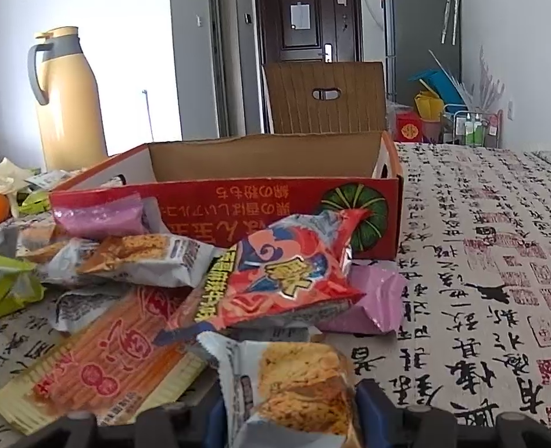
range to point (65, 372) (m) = 0.215
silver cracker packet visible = yes
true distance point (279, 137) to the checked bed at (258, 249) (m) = not in the image
